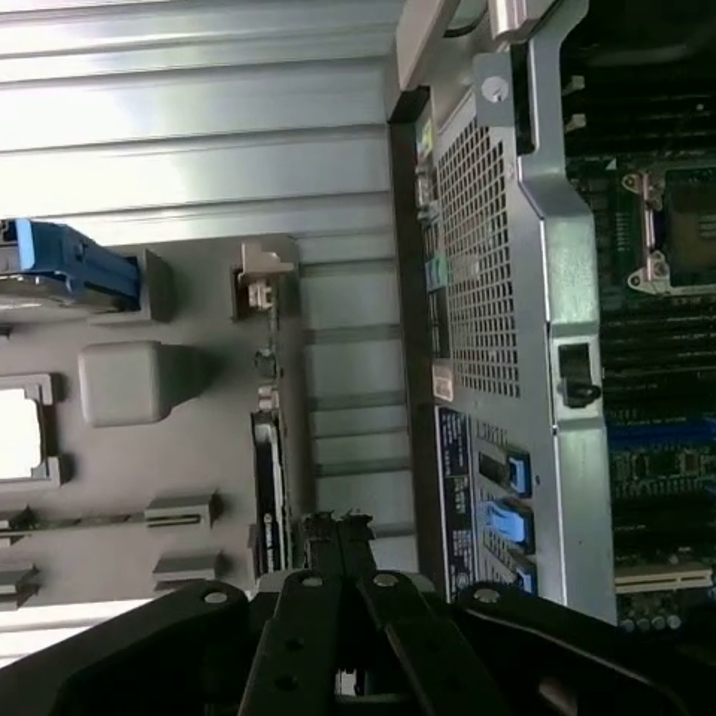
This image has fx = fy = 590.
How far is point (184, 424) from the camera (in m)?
0.34
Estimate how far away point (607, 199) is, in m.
0.33
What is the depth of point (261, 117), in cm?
34.3
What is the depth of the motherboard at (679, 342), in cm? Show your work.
Physical size ≈ 26.8 cm
Endpoints: (675, 156), (687, 624)
Size in pixels = √((687 − 675)² + (624 − 156)²) = 468 px
Distance = focal length × physical size / size in pixels = 590 × 26.8 / 468 = 33.8 cm
